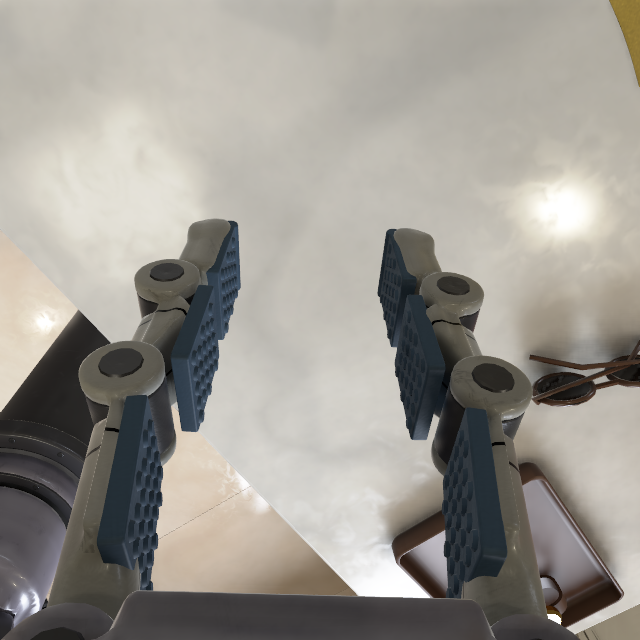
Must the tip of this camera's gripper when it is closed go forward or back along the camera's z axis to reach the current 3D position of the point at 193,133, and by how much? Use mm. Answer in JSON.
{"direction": "forward", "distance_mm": 209}

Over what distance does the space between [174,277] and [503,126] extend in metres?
0.325

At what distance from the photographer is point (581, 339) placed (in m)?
0.455

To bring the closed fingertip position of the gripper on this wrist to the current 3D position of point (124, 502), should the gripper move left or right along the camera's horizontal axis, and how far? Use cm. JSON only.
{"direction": "left", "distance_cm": 2.5}

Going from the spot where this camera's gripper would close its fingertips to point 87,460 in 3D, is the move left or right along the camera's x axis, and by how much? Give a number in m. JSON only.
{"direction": "left", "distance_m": 0.036}

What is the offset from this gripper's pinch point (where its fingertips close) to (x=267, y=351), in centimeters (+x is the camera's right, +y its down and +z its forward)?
(-4.1, 3.4, 28.7)

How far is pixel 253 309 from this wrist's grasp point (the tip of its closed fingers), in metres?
0.274

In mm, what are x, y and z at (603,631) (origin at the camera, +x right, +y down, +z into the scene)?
(862, 948, 1574)

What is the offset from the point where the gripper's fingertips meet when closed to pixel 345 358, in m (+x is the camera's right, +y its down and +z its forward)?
(0.024, 0.040, 0.298)

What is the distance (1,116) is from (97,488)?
0.346 metres

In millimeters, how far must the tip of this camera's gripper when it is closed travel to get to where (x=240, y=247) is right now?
257

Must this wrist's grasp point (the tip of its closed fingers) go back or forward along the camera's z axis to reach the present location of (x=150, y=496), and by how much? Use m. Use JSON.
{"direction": "back", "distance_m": 0.052}

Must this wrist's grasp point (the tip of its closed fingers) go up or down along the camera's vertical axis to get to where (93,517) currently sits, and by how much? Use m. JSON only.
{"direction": "down", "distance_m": 0.035}

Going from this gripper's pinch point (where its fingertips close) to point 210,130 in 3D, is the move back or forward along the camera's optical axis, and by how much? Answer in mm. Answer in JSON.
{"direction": "forward", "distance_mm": 209}

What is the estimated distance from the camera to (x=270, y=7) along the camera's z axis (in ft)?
1.056

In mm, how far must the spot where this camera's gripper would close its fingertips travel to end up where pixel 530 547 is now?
82

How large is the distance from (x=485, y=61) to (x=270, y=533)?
1689 millimetres

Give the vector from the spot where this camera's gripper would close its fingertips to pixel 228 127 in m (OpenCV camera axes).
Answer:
(-0.059, -0.122, 0.209)

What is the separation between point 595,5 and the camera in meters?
0.341

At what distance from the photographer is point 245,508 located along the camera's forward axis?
5.550 feet
